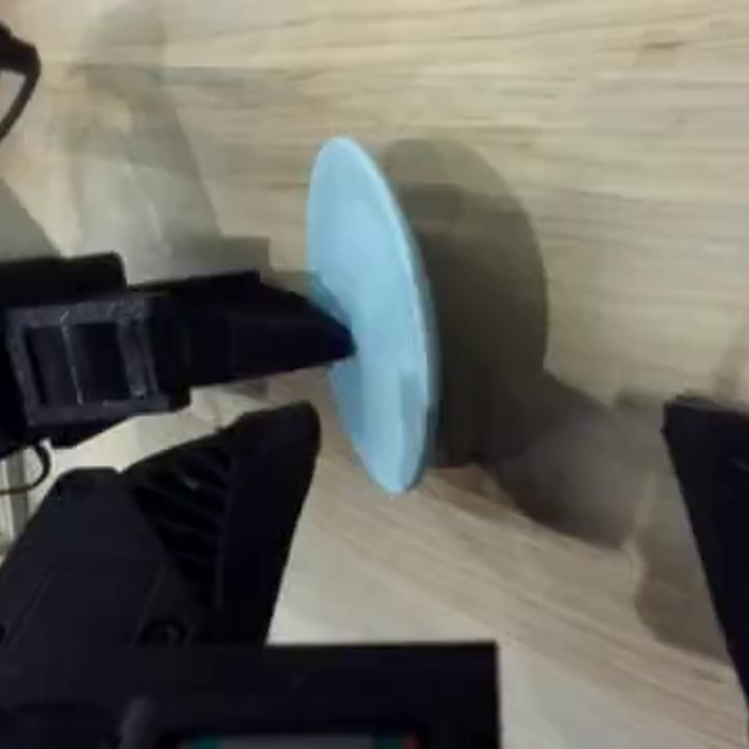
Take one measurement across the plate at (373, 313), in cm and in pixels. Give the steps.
True size ≈ 10.9 cm
Edge pixels: (332, 138), (415, 484)
Size in the image = √((415 − 332)² + (484 − 138)²) = 356 px
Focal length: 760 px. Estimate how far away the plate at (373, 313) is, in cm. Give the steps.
Distance = focal length × true size ÷ size in the image = 760 × 10.9 ÷ 356 = 23.3 cm
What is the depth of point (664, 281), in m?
0.211
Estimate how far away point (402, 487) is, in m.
0.235
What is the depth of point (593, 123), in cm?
21.9
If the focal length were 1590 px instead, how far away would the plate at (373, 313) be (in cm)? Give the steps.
Distance = focal length × true size ÷ size in the image = 1590 × 10.9 ÷ 356 = 48.7 cm
